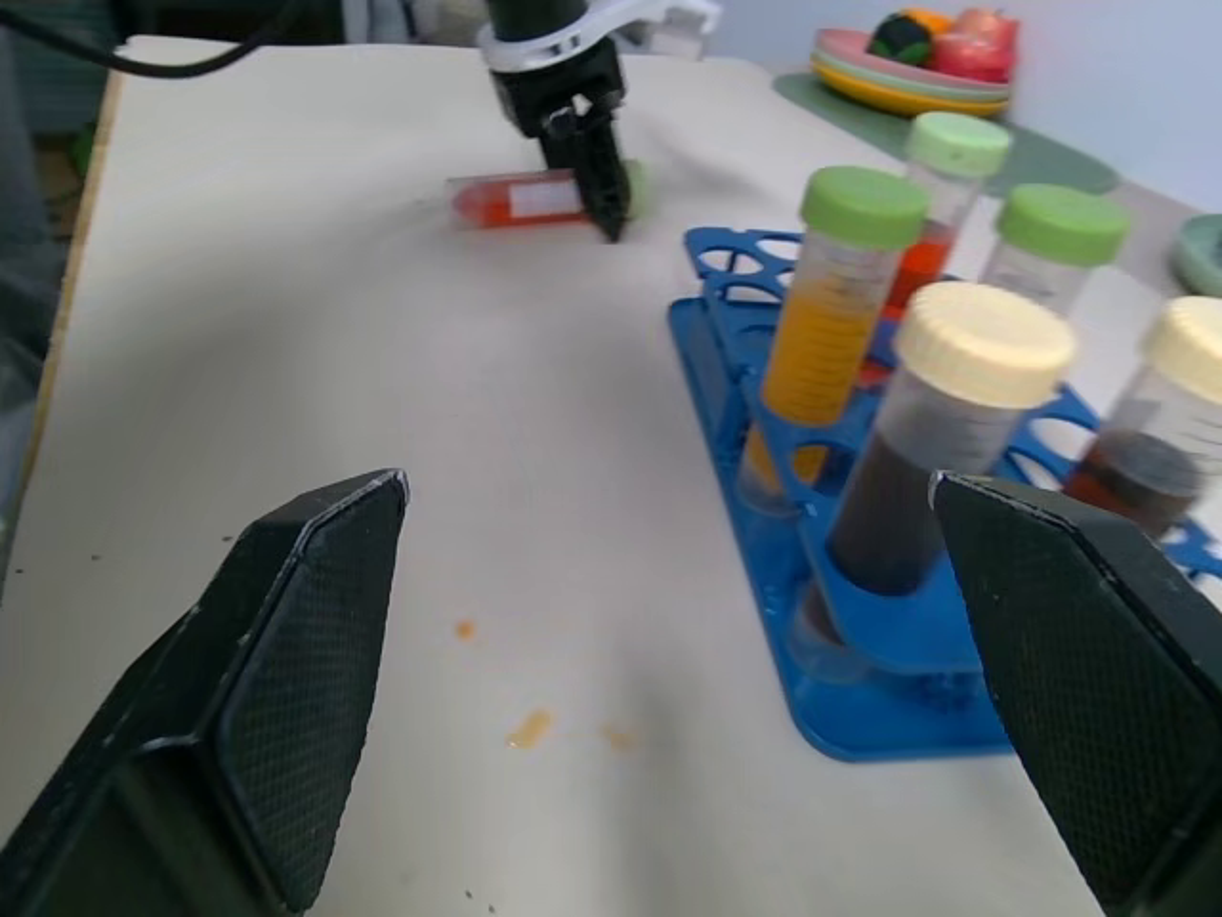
What's the actual width across the cream screw cap @ <978, 342>?
A: 2 cm
B: 3 cm
C: 1 cm
Answer: B
I'd like the distance from the camera to the cream screw cap @ <978, 342>.
A: 64 cm
B: 31 cm
C: 15 cm
D: 132 cm
Answer: C
